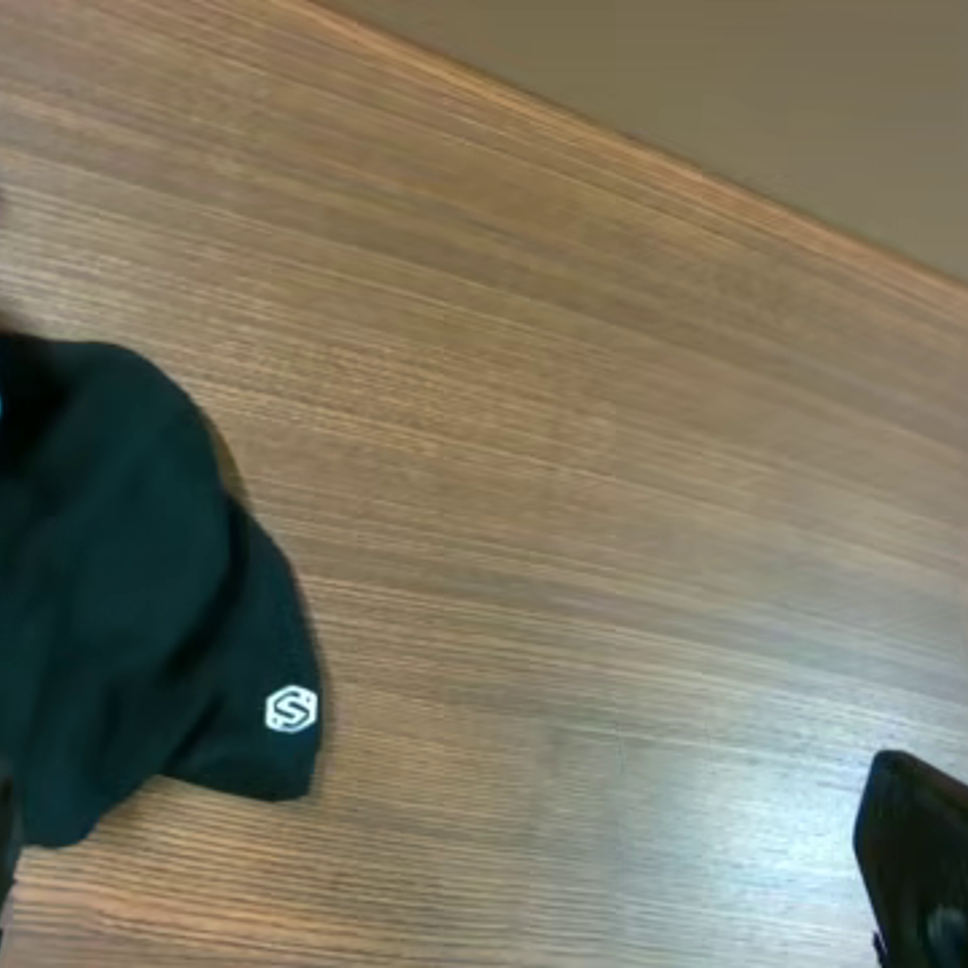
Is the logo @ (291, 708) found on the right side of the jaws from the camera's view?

no

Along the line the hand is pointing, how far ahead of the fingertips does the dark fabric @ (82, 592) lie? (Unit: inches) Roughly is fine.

7 inches ahead.

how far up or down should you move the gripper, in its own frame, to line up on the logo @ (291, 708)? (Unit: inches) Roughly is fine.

You'd move 5 inches down.

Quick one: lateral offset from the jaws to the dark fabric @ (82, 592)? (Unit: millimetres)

Just about 117 millimetres left.

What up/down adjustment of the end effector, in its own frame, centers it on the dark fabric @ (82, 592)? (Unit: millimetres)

It's 83 millimetres down.

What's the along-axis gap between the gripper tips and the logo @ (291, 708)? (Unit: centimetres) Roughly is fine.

I'd say 18 centimetres.

